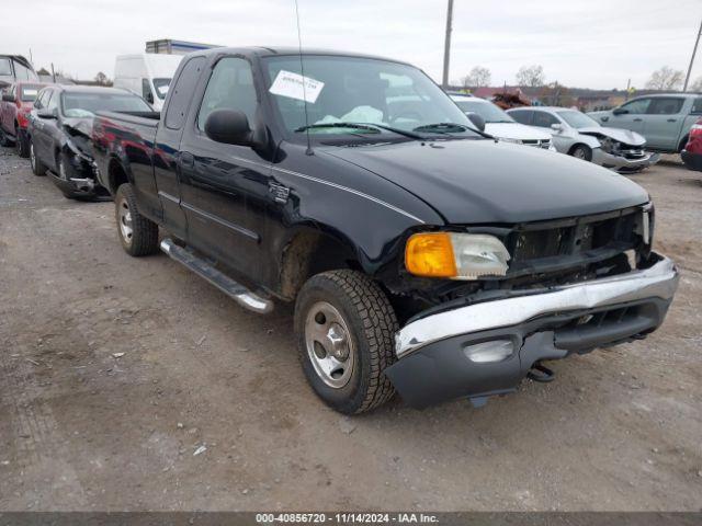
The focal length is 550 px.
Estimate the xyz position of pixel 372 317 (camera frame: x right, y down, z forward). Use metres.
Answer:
(0.10, 0.26, 2.65)

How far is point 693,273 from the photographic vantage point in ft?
17.9

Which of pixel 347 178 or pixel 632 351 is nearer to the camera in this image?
pixel 347 178

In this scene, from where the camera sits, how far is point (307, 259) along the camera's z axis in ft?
10.8

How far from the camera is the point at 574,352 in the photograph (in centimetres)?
255

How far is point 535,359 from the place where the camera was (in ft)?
7.91

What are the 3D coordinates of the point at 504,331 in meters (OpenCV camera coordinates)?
(0.65, 0.29, 2.32)

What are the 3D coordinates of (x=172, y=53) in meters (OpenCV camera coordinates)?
(-5.52, -6.51, 16.98)

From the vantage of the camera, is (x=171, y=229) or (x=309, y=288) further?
(x=171, y=229)

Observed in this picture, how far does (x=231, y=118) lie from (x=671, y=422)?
2.97 metres

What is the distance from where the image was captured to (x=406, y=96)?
3.92m

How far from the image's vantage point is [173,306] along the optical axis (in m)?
4.52

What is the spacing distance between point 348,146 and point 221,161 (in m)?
0.96

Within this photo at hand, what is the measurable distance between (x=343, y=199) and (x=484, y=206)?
2.24 feet

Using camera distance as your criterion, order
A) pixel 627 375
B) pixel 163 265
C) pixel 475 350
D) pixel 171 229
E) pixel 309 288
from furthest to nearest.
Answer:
pixel 163 265
pixel 171 229
pixel 627 375
pixel 309 288
pixel 475 350

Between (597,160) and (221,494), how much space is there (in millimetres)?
11433

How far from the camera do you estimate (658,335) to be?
407 cm

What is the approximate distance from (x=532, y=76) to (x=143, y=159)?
182 feet

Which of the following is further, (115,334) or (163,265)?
(163,265)

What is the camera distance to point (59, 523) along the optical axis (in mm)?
2271

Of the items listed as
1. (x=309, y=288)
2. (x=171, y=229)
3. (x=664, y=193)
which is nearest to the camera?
(x=309, y=288)

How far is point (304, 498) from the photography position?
2.45 m

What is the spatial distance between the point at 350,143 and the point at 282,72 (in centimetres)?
66
